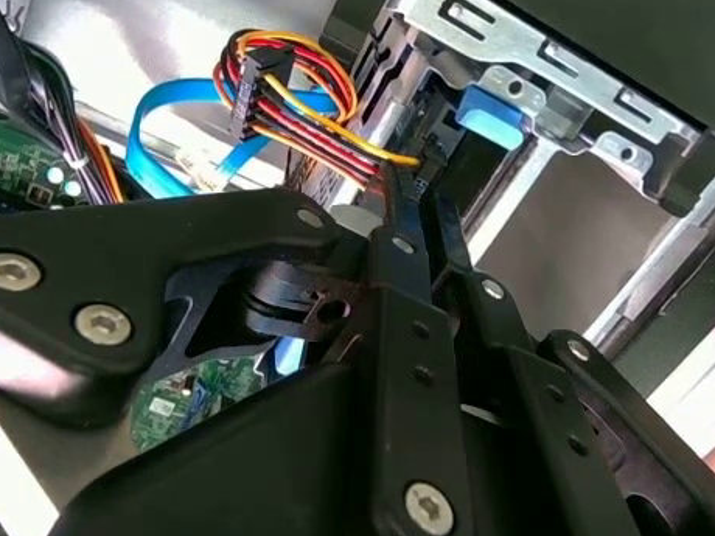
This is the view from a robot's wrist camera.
Estimate how far from the lens the surface at <241, 524> is. [centimeters] Roughly is fine. approximately 6 centimetres
Tell me which of the surface at <631, 90> and the surface at <384, 431> sits nearer to the lens. the surface at <384, 431>
Of the two, the surface at <31, 347> and the surface at <163, 210>, which one is farther back? the surface at <163, 210>
Depth to the surface at <476, 182>, please. [centimeters] Roughly is fine. approximately 16 centimetres
Is the separation between the surface at <364, 434> and the camera under 10 centimetres? (Y/N) Y
